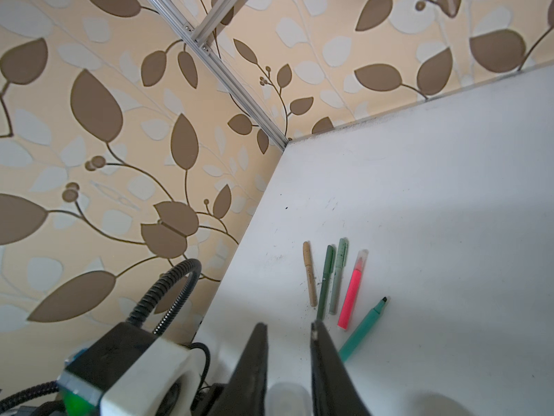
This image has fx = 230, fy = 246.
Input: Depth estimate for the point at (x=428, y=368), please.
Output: Close to 29.1 centimetres.
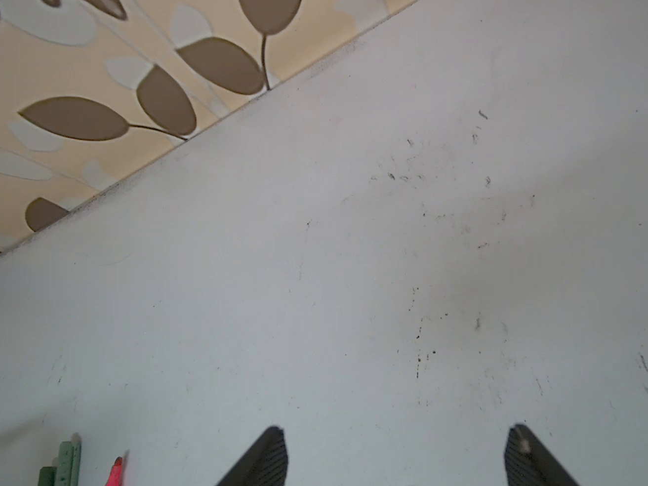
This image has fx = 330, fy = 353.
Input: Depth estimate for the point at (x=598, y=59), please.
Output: Close to 24.1 centimetres.
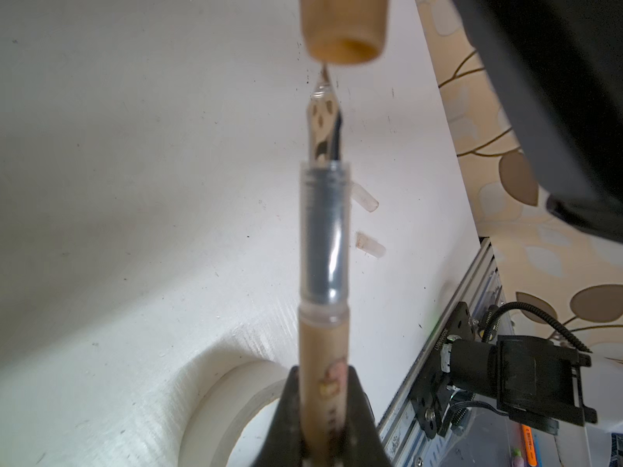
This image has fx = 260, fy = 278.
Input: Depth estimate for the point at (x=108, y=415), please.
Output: Close to 14.7 centimetres.
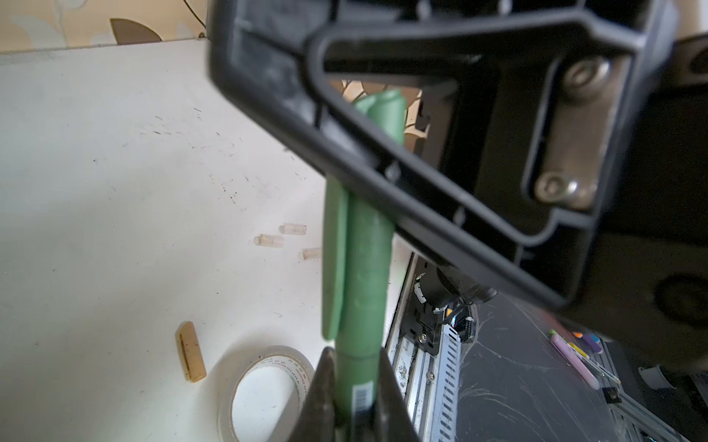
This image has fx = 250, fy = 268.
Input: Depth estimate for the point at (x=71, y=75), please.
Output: Close to 39.8 centimetres.
